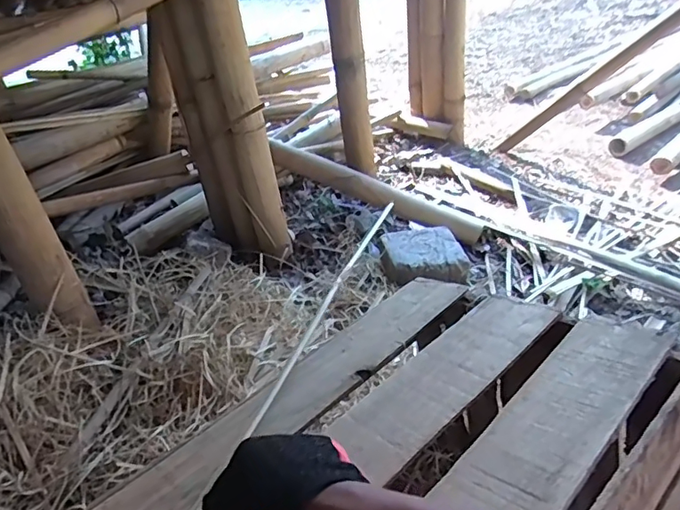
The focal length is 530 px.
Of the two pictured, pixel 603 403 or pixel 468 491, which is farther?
pixel 603 403

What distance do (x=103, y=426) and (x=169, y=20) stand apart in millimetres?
870

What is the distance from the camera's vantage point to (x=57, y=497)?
0.808 m

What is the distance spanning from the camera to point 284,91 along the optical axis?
228.4cm

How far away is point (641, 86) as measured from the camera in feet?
7.168

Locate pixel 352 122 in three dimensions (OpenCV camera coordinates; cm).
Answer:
(4.1, -43.8, 173.6)

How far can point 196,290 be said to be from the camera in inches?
46.81

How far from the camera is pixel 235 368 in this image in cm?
97.3

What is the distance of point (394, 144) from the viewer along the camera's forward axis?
205.3cm

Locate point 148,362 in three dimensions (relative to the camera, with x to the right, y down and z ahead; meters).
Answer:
(-0.361, 0.202, 0.994)

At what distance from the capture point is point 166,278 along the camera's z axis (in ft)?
4.054

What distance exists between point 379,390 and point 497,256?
0.957 meters

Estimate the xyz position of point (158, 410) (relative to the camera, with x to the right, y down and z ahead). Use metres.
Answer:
(-0.321, 0.275, 0.932)

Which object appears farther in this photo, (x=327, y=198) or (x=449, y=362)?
(x=327, y=198)

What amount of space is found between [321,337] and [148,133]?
1.108m

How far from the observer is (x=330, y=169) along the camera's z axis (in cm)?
155.5

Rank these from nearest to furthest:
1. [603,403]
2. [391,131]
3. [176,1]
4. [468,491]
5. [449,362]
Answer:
[468,491]
[603,403]
[449,362]
[176,1]
[391,131]

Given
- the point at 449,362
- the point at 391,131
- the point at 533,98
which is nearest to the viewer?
the point at 449,362

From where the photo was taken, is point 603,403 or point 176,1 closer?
point 603,403

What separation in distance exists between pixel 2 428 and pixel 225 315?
0.433 metres

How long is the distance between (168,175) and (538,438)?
1236 millimetres

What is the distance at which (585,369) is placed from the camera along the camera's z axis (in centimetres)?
51.4

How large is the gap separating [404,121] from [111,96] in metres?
1.099
